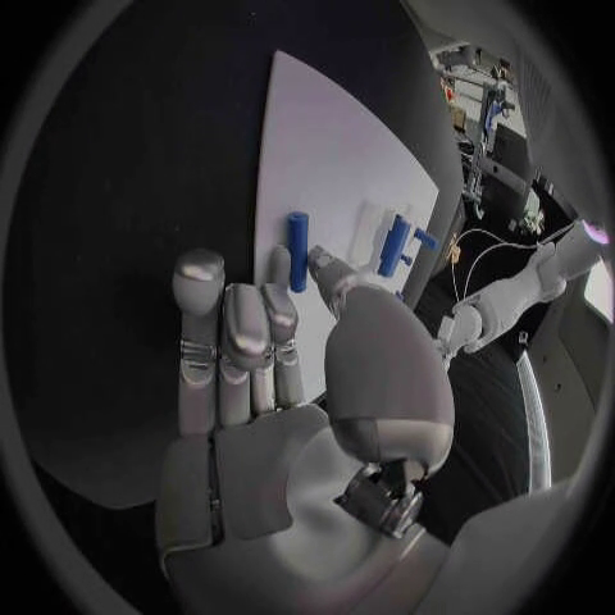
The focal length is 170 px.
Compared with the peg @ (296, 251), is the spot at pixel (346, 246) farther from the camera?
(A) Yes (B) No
A
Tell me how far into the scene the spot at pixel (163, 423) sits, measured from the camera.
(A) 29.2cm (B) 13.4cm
B
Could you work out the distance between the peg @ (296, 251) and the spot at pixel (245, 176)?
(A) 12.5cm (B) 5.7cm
B
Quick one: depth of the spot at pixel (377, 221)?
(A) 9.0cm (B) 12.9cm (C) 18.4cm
C
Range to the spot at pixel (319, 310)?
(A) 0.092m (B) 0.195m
B
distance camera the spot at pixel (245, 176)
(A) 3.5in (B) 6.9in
A
